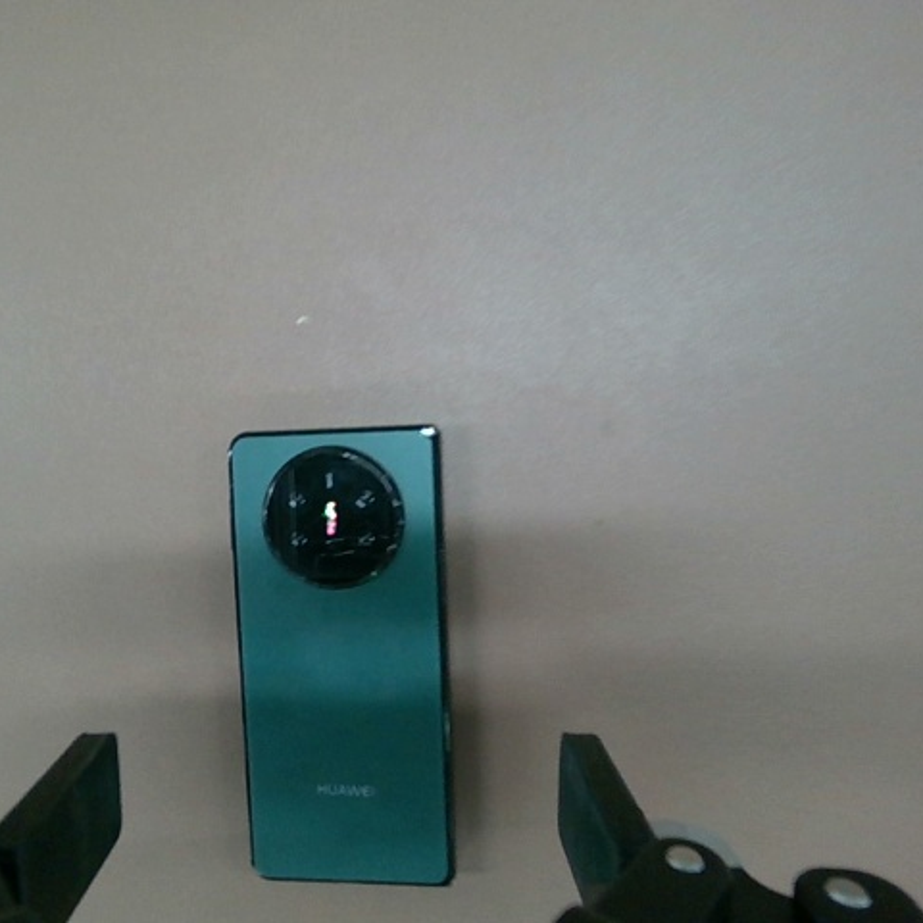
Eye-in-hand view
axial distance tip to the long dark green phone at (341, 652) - 8.4 centimetres.
